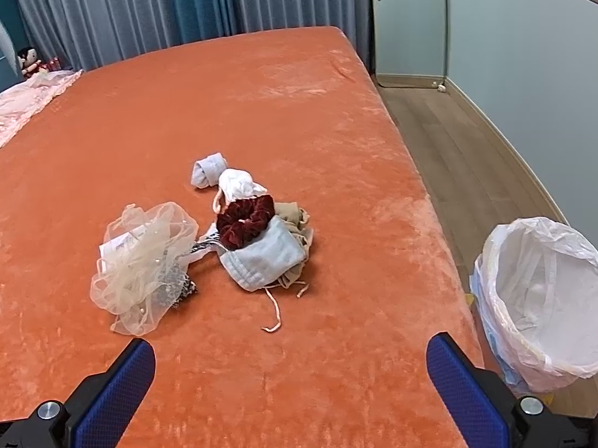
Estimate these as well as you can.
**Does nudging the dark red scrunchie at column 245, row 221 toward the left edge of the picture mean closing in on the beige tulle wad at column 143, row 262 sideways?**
yes

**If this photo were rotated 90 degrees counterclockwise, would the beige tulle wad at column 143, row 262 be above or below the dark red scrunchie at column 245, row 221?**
below

